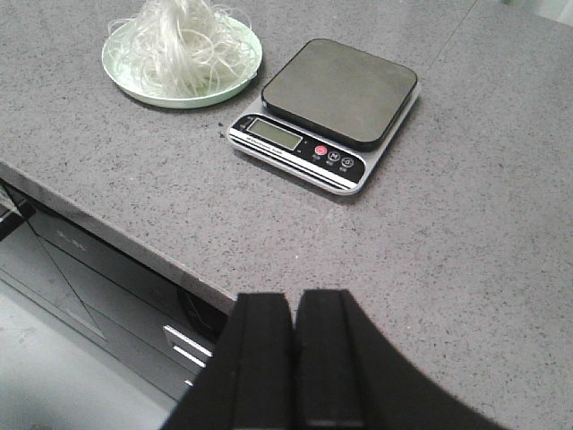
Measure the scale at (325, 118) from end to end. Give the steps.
Real size ~ 14.0 cm
Edge pixels: (269, 81), (388, 141)
Size in the image = sqrt((388 - 269)**2 + (141 - 81)**2) = 133 px
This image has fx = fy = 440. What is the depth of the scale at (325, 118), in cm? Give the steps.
Depth = focal length * real size / size in the image = 440 * 14.0 / 133 = 46.3 cm
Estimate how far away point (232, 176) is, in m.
0.432
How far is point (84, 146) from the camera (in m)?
0.444
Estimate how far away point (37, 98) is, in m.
0.484
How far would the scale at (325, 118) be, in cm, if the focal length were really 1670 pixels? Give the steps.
Depth = focal length * real size / size in the image = 1670 * 14.0 / 133 = 175.8 cm
